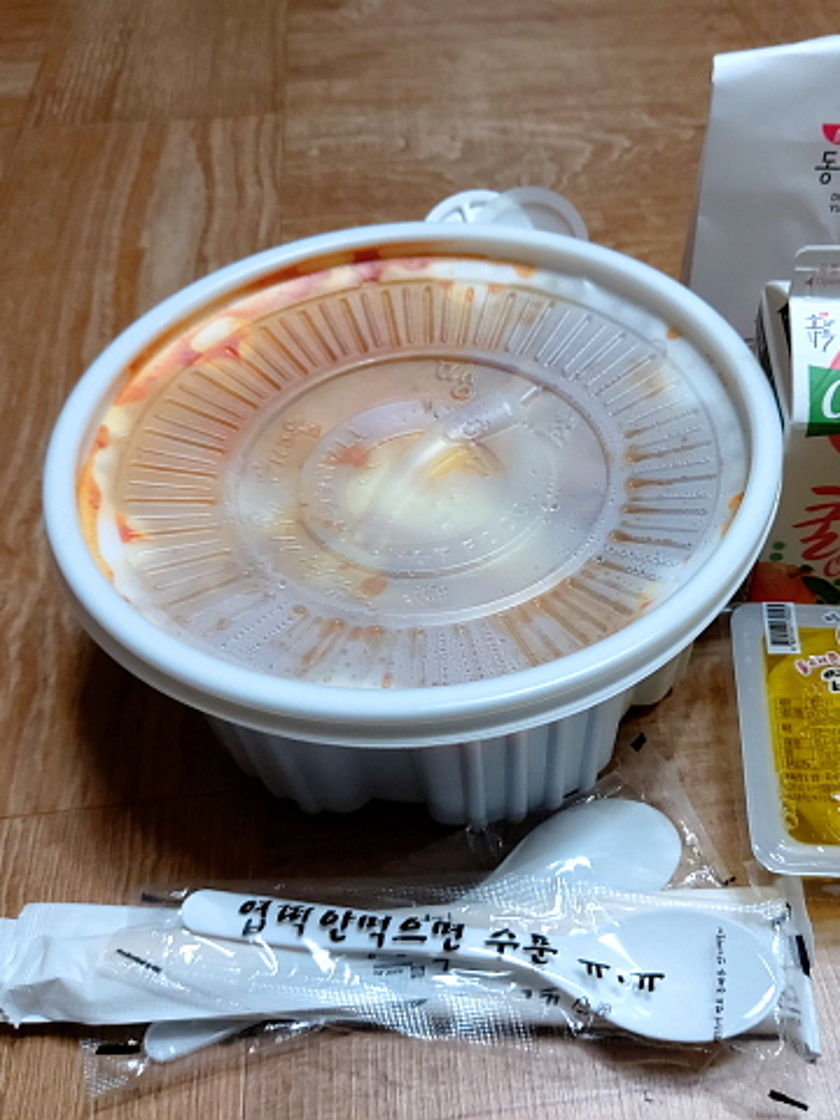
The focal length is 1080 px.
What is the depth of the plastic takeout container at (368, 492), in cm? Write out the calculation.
Opposite edges: (43, 515), (776, 515)
True size across the line of sight ≈ 25.1 cm
Size in the image = 776 - 43 = 733 px
Distance = focal length × true size / size in the image = 1080 × 25.1 / 733 = 37.0 cm
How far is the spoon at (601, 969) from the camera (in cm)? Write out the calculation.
Opposite edges: (191, 931), (777, 950)
True size across the line of sight ≈ 16.0 cm
Size in the image = √((777 - 191)² + (950 - 931)²) = 586 px
Distance = focal length × true size / size in the image = 1080 × 16.0 / 586 = 29.5 cm
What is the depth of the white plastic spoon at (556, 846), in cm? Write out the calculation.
Opposite edges: (145, 1032), (682, 845)
True size across the line of sight ≈ 16.1 cm
Size in the image = √((682 - 145)² + (1032 - 845)²) = 569 px
Distance = focal length × true size / size in the image = 1080 × 16.1 / 569 = 30.6 cm
